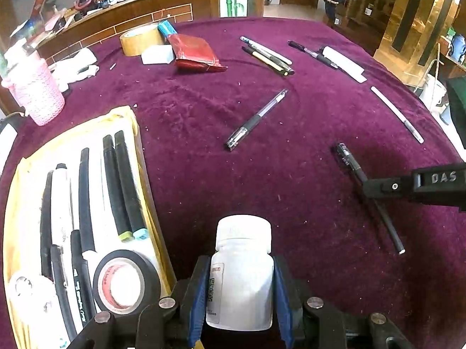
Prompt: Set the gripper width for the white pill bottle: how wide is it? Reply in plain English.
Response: Probably around 3cm.

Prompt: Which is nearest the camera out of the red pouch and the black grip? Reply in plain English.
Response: The black grip is closer to the camera.

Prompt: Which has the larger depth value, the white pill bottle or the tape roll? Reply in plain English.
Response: It's the tape roll.

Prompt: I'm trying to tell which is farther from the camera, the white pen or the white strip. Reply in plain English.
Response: The farther one is the white strip.

